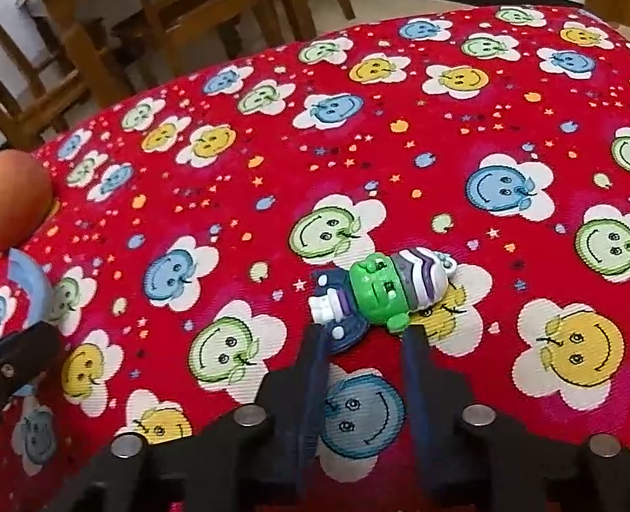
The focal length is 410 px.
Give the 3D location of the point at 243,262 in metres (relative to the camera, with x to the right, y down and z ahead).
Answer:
(-0.029, 0.003, 0.166)

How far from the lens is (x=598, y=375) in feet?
0.325

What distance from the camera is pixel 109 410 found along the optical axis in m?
0.142

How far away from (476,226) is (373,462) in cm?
9.1

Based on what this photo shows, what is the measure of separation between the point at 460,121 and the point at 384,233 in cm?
7.6

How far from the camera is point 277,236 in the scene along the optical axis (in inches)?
6.64

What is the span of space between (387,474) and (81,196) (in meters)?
0.249

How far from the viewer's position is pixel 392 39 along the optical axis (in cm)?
24.9

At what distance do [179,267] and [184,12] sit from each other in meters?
1.072

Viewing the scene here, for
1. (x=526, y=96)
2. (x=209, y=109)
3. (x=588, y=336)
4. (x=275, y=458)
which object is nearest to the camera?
(x=275, y=458)

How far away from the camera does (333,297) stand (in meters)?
0.129

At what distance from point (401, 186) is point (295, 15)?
1346mm

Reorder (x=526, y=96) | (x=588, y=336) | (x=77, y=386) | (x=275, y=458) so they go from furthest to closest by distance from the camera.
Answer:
1. (x=526, y=96)
2. (x=77, y=386)
3. (x=588, y=336)
4. (x=275, y=458)

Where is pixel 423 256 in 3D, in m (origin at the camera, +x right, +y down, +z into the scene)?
(0.034, 0.000, 0.129)

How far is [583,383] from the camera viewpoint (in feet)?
0.327

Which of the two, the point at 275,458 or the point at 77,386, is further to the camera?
the point at 77,386

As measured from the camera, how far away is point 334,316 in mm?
128

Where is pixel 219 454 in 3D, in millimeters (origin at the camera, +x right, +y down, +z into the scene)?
(-19, 37, 70)

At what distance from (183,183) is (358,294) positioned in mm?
129

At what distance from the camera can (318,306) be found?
0.130 meters

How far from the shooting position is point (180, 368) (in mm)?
145

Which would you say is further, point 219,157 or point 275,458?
point 219,157

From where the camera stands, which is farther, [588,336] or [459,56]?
[459,56]
